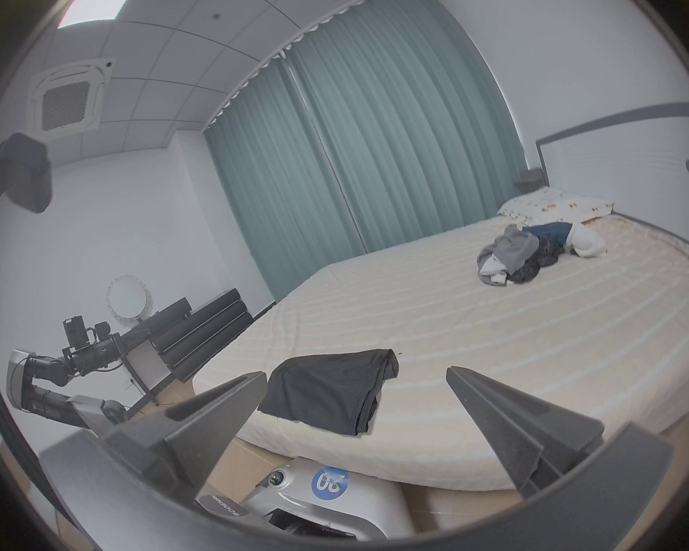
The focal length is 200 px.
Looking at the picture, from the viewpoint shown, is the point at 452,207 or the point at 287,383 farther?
the point at 452,207

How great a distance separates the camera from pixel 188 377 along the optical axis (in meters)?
1.603

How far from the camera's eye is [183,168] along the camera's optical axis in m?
1.983

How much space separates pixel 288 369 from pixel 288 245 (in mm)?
2054

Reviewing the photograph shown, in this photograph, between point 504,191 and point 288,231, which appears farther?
point 288,231

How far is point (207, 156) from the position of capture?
2.234m

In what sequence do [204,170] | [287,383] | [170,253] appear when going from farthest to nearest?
[204,170], [170,253], [287,383]

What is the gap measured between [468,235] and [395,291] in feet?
2.241

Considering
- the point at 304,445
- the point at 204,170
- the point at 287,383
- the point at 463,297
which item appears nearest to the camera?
the point at 304,445

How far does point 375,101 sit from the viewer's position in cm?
139.2

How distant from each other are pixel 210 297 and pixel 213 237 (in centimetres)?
79.7

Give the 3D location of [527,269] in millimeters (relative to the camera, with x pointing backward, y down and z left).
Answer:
(-458, -19, -555)

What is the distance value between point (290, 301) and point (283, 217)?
1.368 m

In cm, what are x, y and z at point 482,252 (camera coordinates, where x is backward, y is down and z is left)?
(-63.2, -8.6, -51.1)

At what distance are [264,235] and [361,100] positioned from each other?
6.269 feet

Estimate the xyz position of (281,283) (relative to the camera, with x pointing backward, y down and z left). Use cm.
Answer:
(-270.5, 11.3, 88.3)

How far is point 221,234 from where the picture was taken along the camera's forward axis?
2351 millimetres

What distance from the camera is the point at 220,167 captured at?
91.41 inches

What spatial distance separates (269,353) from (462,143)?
1981 millimetres

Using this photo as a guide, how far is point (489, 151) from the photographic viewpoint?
1226mm

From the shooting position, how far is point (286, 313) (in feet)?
3.492

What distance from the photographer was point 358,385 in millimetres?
410

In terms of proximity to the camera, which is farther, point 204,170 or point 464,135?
point 204,170
